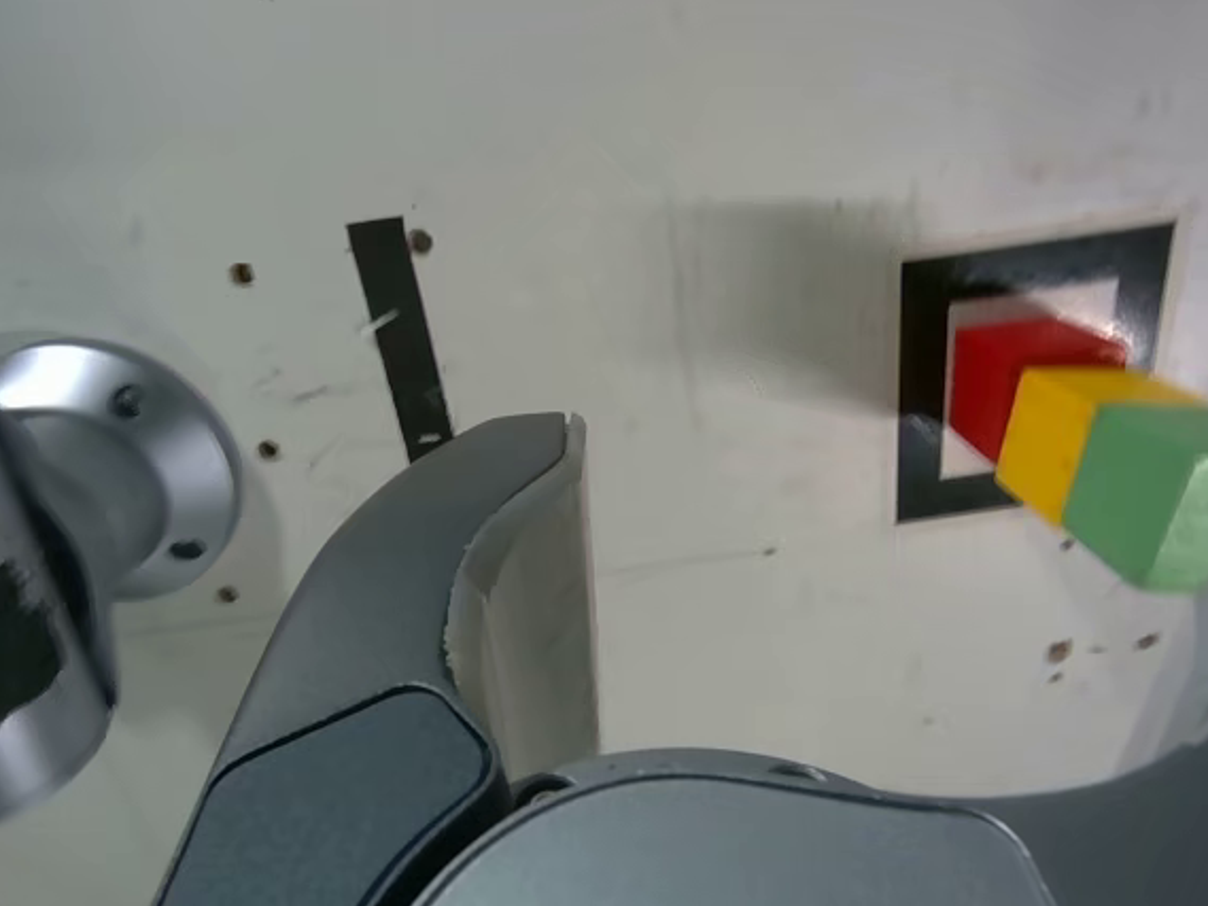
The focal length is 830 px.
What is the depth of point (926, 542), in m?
0.345
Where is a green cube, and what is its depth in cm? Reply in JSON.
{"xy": [1164, 501], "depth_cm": 20.7}
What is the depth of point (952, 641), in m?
0.366
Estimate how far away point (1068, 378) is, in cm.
25.5
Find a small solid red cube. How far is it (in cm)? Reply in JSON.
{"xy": [994, 353], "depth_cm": 28.2}
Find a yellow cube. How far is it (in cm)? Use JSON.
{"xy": [1060, 399], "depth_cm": 24.6}
